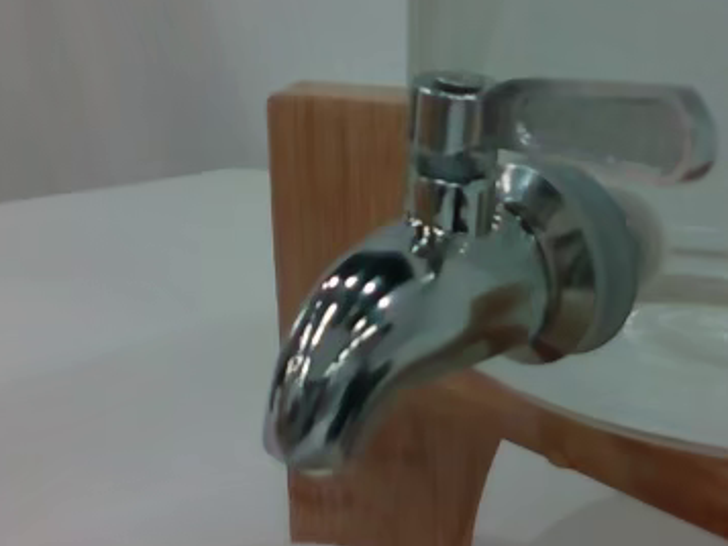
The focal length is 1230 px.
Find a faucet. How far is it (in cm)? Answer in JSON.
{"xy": [514, 255], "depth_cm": 19.3}
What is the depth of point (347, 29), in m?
0.642
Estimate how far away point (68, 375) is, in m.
0.464
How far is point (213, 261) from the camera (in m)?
0.587
